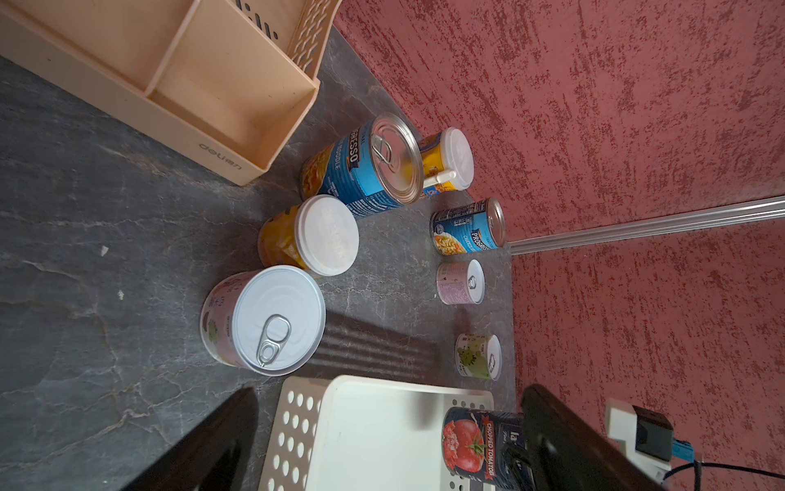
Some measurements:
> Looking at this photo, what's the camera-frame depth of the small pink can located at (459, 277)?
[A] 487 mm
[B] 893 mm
[A]
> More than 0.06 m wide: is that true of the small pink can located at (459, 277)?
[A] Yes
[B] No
[A]
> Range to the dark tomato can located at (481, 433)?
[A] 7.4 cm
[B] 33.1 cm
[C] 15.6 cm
[B]
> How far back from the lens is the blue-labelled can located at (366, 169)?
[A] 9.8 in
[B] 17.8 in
[A]
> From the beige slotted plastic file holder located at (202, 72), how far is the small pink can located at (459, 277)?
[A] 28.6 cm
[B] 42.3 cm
[B]
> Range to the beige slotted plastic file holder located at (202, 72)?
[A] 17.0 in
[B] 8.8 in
[B]
